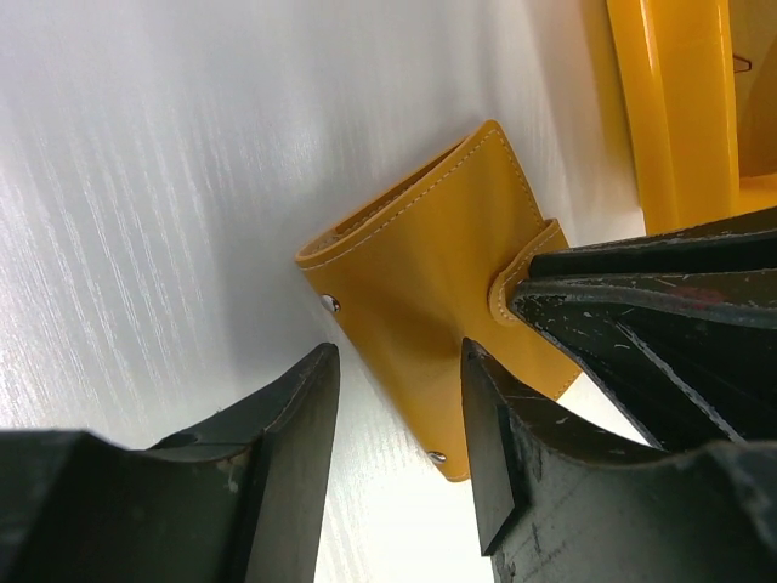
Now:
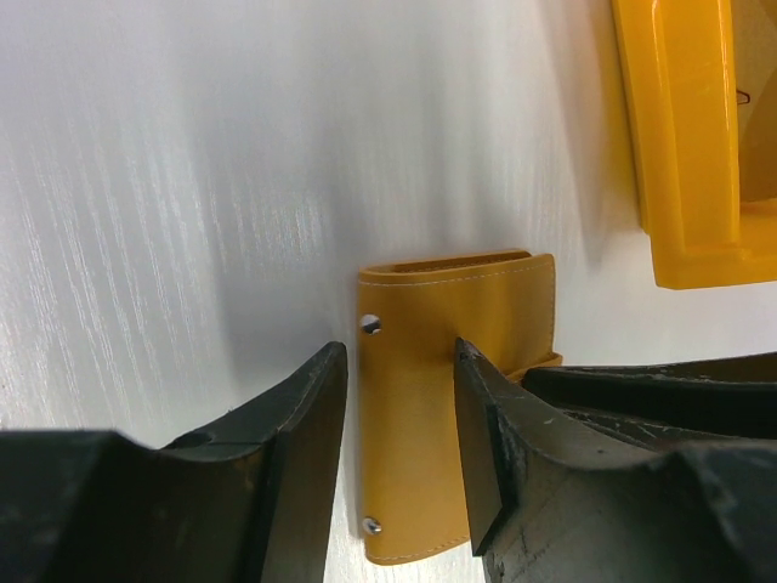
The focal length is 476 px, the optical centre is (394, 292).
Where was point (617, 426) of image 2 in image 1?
moved
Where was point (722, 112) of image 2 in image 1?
[719, 80]
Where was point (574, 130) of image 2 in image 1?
[564, 104]
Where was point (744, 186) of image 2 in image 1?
[746, 157]
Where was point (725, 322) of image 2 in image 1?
hidden
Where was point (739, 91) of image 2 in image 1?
[740, 58]
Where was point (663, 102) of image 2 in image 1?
[654, 72]
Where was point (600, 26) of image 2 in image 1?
out of view
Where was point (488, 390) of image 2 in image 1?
on the gripper
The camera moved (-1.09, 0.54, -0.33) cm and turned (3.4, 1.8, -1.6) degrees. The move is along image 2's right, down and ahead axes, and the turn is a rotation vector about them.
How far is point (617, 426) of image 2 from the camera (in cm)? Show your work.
In image 1: it moved, so can't triangulate
Depth by eye ≈ 12.7 cm
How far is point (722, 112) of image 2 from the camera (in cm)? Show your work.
In image 1: (719, 80)
Lens distortion: small
With the camera's turn undone = (719, 80) rotated by (-3.4, -1.8, 1.6) degrees = (695, 125)
Shift in x = 695 − 722 = -27 px
Pixels from centre = 695 − 394 = 301 px
Depth = (focal length × move right − pixels from centre × move ahead) ÷ shift = (476 × (-1.09) − 301 × (-0.33)) ÷ (-27) = (-518.84 − (-99.33)) ÷ (-27) = -419.51 ÷ (-27) = 15.5 cm
